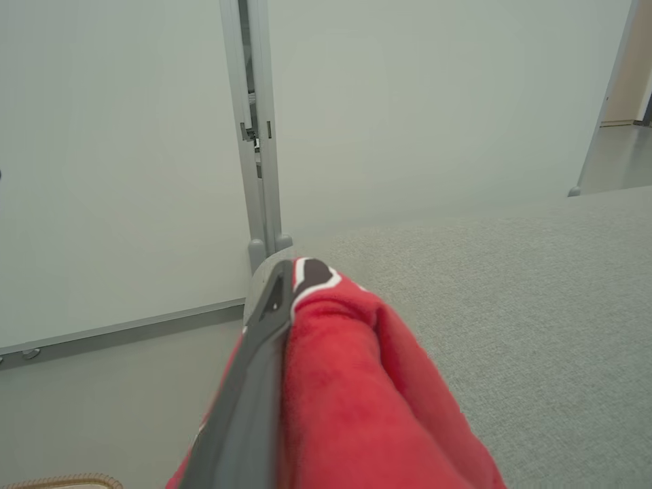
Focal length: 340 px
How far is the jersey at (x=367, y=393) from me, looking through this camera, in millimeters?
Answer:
~62 millimeters
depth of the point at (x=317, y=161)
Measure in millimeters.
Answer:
~751 millimeters
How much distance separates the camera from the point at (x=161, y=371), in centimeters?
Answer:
~70.6 centimeters
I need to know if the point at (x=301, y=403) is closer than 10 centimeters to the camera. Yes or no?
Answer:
yes
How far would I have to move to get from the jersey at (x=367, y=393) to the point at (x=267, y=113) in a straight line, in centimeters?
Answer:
~68.8 centimeters
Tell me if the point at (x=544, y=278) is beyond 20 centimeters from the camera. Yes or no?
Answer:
yes
